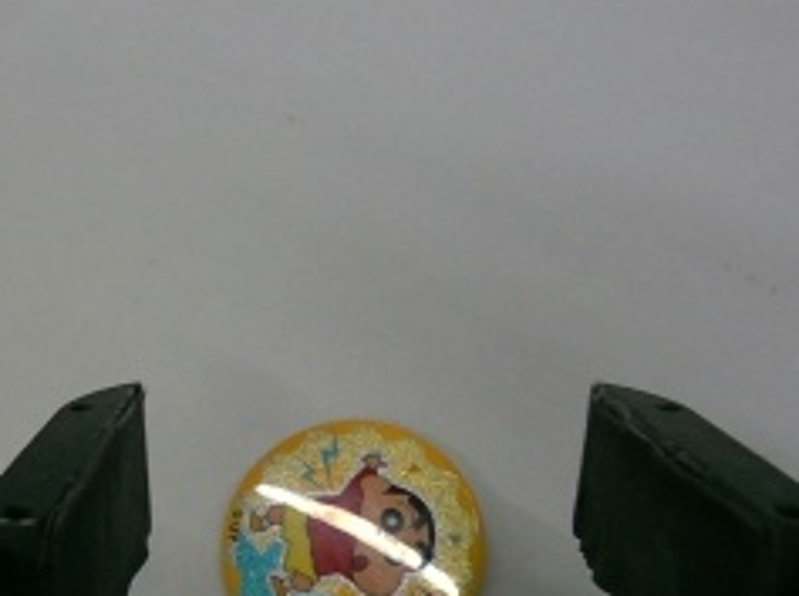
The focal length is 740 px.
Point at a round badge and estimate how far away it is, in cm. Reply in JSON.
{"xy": [352, 543], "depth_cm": 12.5}
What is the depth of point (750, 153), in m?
0.165
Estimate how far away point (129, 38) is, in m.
0.197
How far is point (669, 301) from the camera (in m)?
0.148
